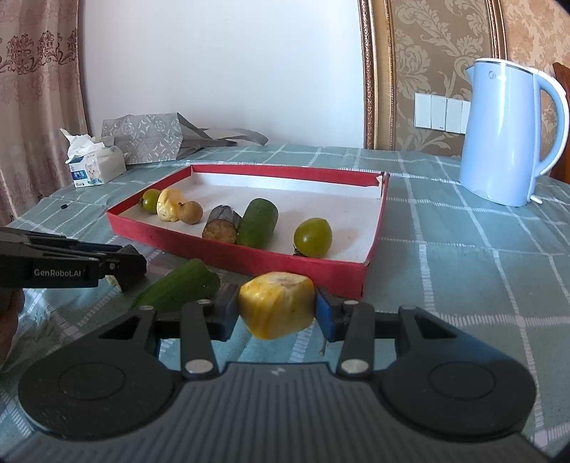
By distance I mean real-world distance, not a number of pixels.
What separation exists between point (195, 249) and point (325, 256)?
0.389ft

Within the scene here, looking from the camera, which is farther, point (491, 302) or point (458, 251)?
point (458, 251)

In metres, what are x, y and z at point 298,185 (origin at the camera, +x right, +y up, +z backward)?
(0.031, 0.057, -0.369)

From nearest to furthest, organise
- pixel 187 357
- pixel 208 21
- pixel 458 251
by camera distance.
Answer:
pixel 187 357
pixel 458 251
pixel 208 21

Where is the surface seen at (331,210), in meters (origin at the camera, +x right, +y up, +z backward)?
(0.066, 0.019, -0.315)

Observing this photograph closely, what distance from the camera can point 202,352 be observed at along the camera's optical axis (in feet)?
0.207

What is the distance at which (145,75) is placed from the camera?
82.9 centimetres

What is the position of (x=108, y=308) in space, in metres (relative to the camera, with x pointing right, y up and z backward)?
(-0.149, -0.074, -0.195)

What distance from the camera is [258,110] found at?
0.784m

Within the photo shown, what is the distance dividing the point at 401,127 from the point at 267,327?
648 millimetres

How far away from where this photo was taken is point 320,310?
11.2 cm

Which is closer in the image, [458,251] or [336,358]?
[336,358]

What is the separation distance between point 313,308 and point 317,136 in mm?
720

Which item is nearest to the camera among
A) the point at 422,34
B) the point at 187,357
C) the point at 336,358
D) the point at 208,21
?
the point at 187,357

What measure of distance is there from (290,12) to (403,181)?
0.613m

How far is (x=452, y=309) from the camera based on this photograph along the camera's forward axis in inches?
6.60

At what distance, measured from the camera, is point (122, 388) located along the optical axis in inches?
1.69

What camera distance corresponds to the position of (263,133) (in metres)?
0.814

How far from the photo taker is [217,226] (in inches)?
9.75

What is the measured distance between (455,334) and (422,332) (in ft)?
0.043

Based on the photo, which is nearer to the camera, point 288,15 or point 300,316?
point 300,316

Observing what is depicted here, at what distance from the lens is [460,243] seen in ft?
0.785

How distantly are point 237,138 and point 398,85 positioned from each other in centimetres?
44.0
